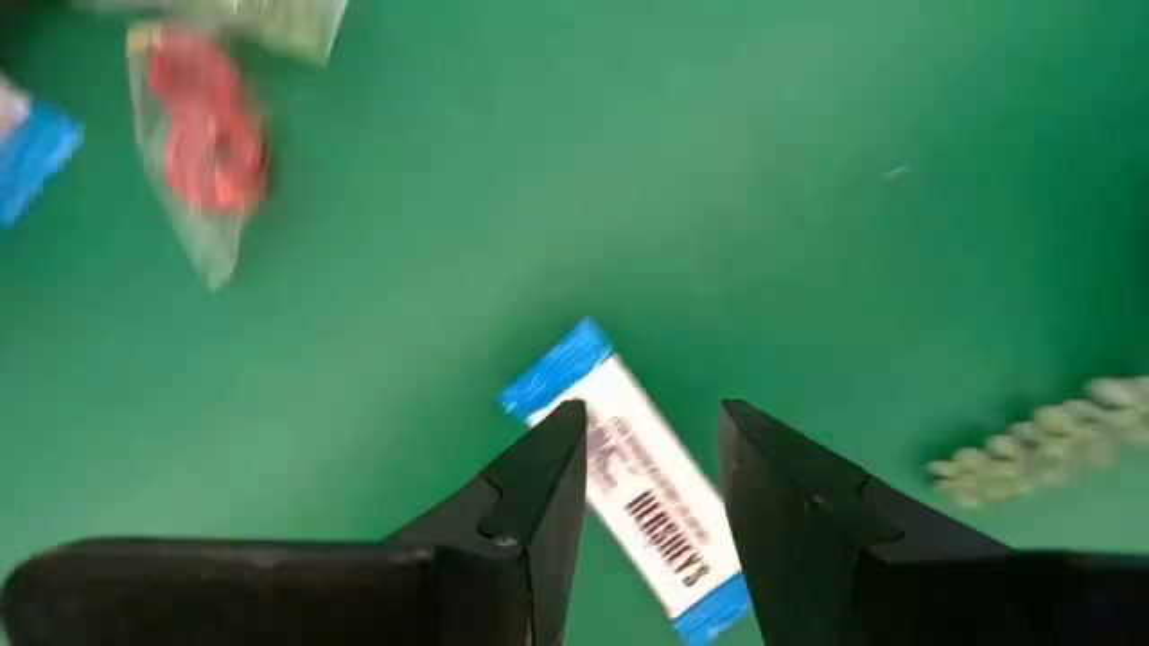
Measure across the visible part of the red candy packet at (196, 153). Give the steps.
True span ≈ 3.5 cm
Edge pixels: (143, 161), (266, 143)
Apparent span = √((266 − 143)² + (161 − 143)²) = 124 px
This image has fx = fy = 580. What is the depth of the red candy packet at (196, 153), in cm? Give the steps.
Distance = focal length × true span / apparent span = 580 × 3.5 / 124 = 16.4 cm
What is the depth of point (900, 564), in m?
0.050
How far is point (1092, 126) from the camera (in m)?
0.176
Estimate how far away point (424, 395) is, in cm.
16.7
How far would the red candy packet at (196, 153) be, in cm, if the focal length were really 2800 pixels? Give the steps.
Distance = focal length × true span / apparent span = 2800 × 3.5 / 124 = 79.0 cm
